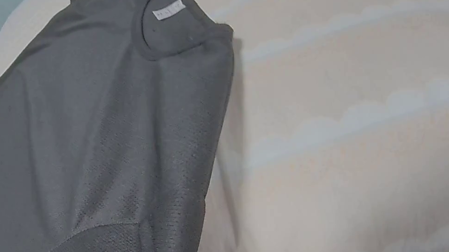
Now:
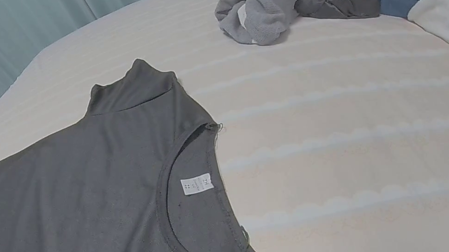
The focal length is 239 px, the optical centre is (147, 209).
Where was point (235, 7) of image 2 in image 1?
out of view
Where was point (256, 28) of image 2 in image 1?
out of view
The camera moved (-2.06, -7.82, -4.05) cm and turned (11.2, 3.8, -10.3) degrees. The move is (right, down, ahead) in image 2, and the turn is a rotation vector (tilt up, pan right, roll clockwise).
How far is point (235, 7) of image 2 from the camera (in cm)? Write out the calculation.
Same point in image 1: out of view, so can't triangulate
Depth ≈ 37.7 cm
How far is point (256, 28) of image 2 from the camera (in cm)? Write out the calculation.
Same point in image 1: out of view, so can't triangulate
Depth ≈ 32.5 cm
